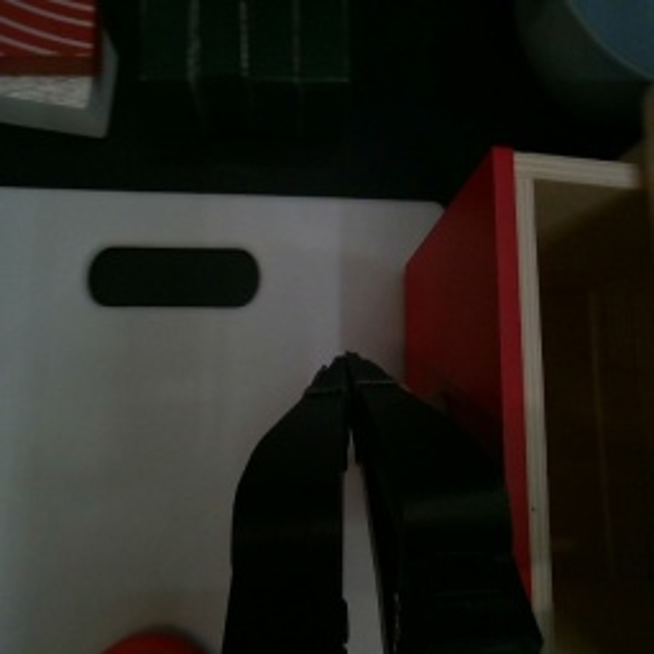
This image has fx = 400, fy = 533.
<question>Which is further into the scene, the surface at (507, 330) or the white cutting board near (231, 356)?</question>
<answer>the white cutting board near (231, 356)</answer>
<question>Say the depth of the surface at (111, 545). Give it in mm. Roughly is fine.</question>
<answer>169 mm</answer>
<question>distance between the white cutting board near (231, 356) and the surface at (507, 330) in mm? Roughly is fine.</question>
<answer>120 mm</answer>
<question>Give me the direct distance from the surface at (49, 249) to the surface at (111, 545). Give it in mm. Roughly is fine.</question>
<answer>104 mm</answer>
